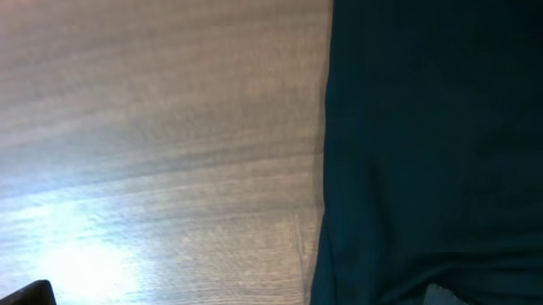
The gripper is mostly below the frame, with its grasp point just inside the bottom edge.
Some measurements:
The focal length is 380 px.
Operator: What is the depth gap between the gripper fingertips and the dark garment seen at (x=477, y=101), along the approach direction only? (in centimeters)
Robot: 19 centimeters
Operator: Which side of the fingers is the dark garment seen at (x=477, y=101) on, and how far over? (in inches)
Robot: right: 6 inches
